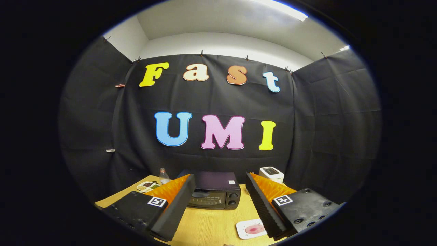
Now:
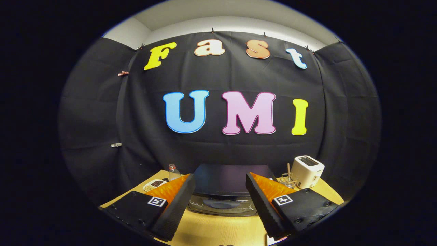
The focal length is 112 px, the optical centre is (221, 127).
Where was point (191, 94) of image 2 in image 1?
[178, 115]
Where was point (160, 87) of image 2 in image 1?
[152, 105]
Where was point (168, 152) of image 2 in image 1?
[156, 160]
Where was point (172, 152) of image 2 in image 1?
[159, 160]
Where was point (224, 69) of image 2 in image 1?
[205, 94]
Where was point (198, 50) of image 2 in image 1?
[186, 74]
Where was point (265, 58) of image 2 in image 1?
[241, 84]
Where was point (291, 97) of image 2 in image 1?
[260, 119]
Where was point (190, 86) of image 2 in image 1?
[177, 108]
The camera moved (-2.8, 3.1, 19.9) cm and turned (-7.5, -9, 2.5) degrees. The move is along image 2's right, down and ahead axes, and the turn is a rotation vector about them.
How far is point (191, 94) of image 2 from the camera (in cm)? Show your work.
Same point in image 1: (178, 115)
Lens distortion: too large to triangulate
Depth ≈ 70.4 cm
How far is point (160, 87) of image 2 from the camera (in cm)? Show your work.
Same point in image 1: (152, 105)
Lens distortion: too large to triangulate
Depth ≈ 70.3 cm
